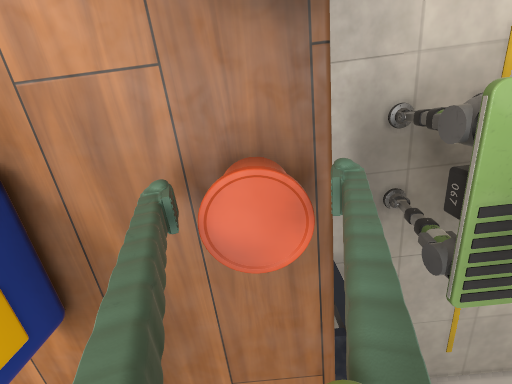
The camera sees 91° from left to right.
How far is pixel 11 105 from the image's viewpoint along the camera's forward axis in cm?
24.3

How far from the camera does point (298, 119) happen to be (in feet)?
0.822

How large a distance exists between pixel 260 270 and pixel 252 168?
0.297 feet

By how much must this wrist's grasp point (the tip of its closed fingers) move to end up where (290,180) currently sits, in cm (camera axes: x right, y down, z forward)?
(2.9, -0.6, -4.6)

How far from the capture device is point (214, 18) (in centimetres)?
22.0

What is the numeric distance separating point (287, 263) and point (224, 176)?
9.2cm

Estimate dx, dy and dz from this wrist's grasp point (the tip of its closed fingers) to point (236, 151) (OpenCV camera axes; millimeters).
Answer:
(-17, -40, 27)

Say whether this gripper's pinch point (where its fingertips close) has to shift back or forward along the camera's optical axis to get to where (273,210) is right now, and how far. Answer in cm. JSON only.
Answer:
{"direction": "back", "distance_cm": 3.5}

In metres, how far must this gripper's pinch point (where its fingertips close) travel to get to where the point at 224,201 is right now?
0.045

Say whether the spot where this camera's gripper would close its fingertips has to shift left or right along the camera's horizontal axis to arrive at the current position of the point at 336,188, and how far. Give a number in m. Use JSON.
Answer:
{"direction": "right", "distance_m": 0.064}

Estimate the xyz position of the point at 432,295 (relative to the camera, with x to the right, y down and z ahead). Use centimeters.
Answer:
(92.9, 54.5, 132.1)

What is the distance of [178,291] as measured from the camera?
323mm

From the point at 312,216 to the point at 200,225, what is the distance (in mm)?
89

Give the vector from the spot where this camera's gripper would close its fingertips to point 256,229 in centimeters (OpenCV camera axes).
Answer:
(0.4, 3.3, -2.9)

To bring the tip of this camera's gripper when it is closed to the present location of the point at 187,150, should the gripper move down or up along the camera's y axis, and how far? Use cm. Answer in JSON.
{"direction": "up", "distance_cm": 4.1}

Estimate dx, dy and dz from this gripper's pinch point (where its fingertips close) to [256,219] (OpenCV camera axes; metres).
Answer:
(0.004, 0.025, -0.033)

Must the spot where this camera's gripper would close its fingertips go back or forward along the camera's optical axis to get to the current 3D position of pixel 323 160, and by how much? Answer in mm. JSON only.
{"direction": "forward", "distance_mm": 32}

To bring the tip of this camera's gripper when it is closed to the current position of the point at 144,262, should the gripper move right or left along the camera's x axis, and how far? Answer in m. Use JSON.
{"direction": "left", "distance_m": 0.048}

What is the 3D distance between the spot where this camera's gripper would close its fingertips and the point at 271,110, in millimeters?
81

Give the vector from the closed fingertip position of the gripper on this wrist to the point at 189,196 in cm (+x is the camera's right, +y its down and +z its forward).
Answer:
(-7.1, 0.7, 4.4)
